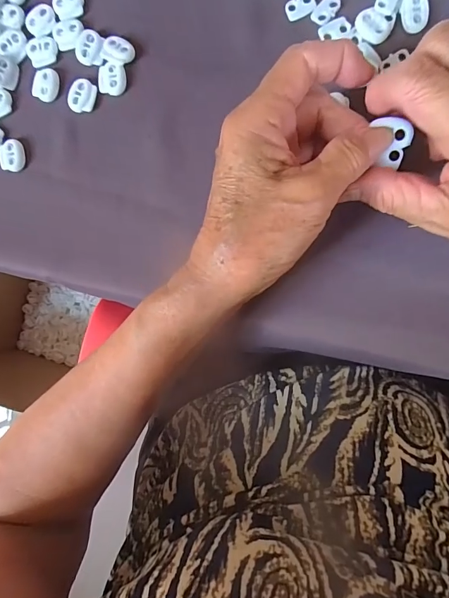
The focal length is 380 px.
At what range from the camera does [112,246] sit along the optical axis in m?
0.28

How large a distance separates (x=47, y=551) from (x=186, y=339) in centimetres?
15.4

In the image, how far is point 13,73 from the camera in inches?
10.92

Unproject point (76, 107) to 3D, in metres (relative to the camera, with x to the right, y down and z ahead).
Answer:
(-0.103, -0.133, 0.268)

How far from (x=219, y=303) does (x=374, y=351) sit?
0.13m

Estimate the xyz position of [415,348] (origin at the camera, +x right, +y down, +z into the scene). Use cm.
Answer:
(12.3, 3.2, 24.9)

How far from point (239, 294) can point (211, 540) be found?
0.12 m

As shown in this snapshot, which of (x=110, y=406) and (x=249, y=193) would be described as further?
(x=110, y=406)

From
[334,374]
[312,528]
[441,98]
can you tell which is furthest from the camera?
[334,374]

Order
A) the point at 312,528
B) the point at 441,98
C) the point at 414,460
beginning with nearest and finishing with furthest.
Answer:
the point at 441,98, the point at 312,528, the point at 414,460

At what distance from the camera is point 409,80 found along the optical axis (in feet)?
0.53

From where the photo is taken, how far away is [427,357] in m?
0.25

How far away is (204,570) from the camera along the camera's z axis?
0.17 metres

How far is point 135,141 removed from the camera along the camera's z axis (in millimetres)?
263

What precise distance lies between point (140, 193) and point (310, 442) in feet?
0.66

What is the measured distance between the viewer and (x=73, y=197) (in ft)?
0.91

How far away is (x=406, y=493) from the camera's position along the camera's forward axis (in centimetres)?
21.4

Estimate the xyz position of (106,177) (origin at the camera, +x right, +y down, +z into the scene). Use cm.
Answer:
(-8.3, -8.6, 27.1)

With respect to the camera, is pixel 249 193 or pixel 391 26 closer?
pixel 249 193

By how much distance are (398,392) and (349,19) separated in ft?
0.80

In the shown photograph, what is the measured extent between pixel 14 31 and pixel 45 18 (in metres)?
0.03

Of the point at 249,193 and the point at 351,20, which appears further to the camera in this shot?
the point at 351,20

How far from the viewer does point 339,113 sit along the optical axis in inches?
7.83
